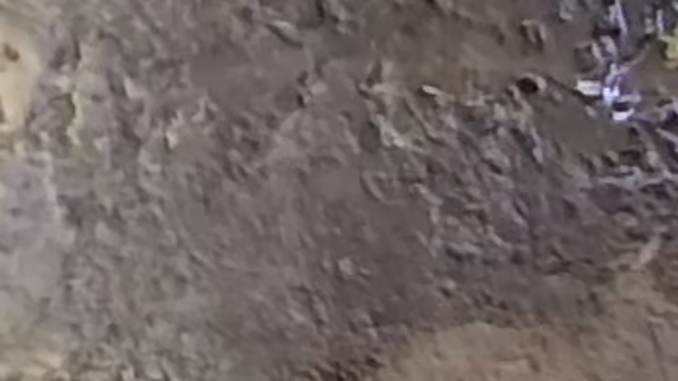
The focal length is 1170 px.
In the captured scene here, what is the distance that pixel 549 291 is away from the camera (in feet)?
2.61

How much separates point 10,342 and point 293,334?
0.607 feet

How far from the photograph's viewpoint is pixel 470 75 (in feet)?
2.73

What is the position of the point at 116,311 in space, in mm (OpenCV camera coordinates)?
(-145, 79, 755)

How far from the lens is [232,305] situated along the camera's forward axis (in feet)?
2.52

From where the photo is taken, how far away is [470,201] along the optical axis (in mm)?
806

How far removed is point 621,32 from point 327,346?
12.07 inches

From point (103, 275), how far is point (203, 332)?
0.252 ft

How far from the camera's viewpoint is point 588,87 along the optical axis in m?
0.84

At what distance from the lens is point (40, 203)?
30.14 inches

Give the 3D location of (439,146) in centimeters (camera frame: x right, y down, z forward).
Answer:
(6.7, -2.9, 81.6)

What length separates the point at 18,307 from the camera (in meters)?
0.74

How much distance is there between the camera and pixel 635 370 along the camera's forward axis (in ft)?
2.60

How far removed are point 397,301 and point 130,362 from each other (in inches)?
7.13

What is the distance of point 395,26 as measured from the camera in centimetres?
83.9

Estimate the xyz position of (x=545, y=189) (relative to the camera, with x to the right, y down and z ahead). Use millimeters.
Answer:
(138, 0, 818)

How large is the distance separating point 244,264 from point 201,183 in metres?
0.06

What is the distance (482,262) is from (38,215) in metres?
0.30
